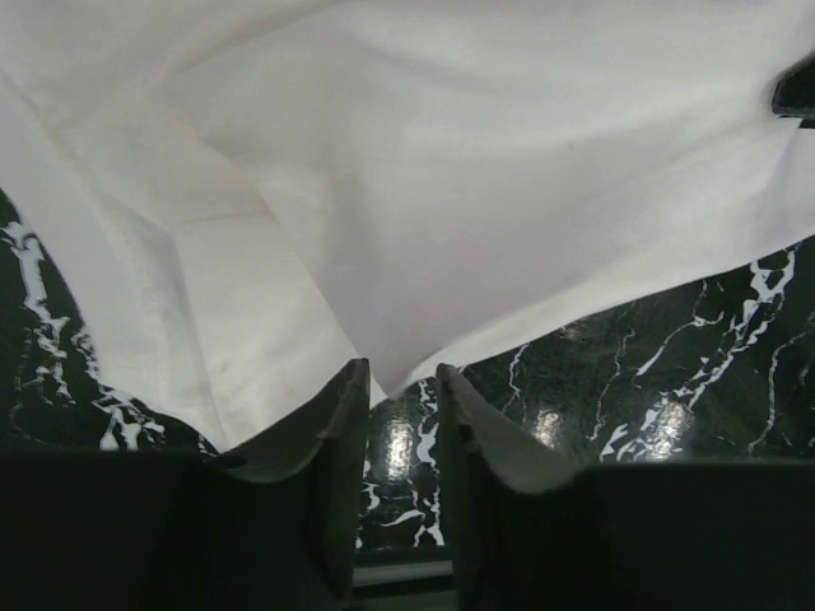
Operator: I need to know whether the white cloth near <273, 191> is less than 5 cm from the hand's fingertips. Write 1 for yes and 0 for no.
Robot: 0
